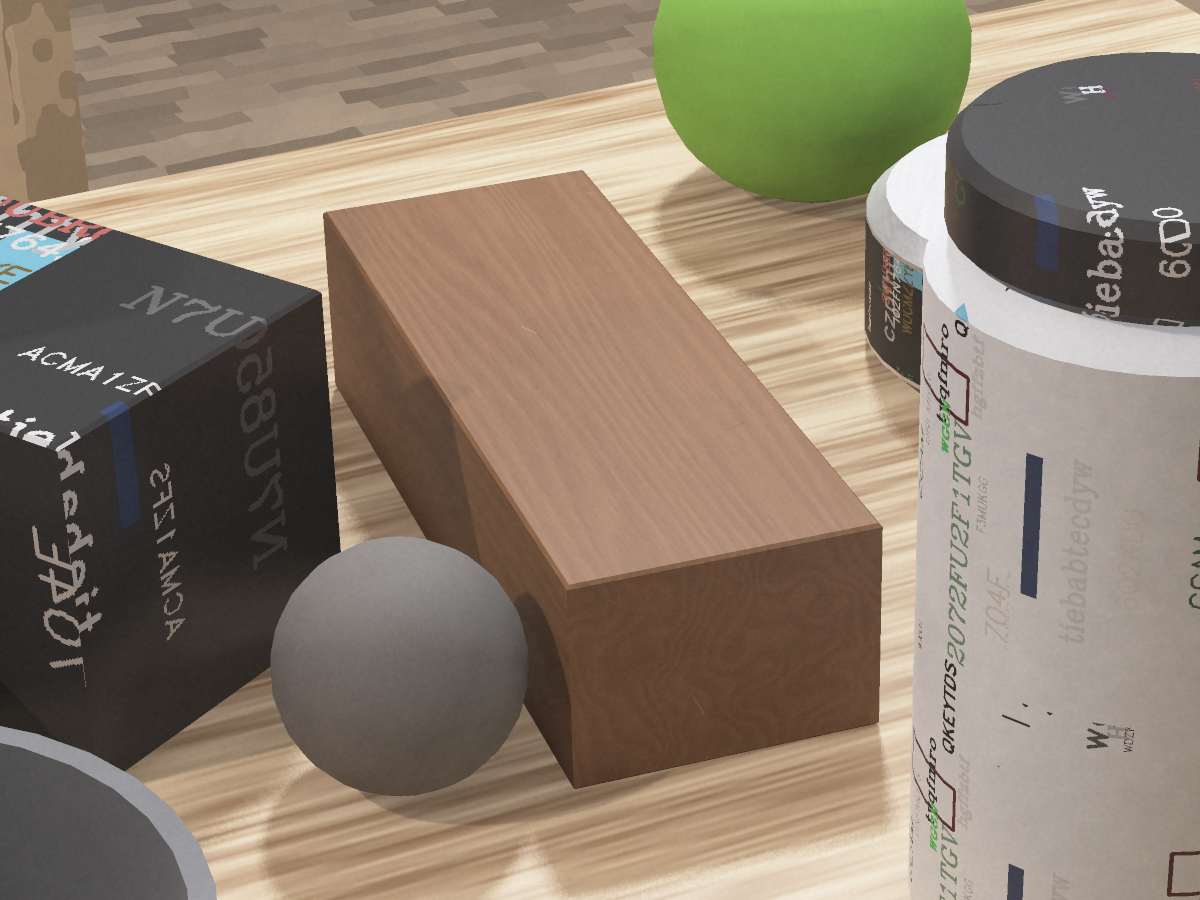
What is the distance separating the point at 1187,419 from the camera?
1.412 ft

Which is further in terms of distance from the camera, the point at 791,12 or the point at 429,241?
the point at 791,12

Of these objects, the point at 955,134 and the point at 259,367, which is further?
the point at 259,367

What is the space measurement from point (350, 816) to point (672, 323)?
12.0 centimetres

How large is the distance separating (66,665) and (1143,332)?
0.200 meters

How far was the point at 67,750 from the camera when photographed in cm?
36.7

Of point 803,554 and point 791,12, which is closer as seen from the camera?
point 803,554

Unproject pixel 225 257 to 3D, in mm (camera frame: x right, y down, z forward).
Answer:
(-84, -43, 730)

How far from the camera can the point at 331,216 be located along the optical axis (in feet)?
2.141

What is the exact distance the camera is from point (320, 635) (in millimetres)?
524

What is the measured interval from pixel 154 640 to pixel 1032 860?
0.161 meters

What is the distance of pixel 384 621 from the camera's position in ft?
1.711

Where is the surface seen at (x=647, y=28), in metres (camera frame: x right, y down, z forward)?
(0.040, -0.352, 2.729)

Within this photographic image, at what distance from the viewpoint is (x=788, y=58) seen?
27.81 inches

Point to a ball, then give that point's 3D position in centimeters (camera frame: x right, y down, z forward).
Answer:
(399, 666), at (-3.2, 3.4, 52.0)

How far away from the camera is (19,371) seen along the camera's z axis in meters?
0.539

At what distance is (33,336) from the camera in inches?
21.67

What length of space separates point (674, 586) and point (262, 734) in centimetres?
8.1
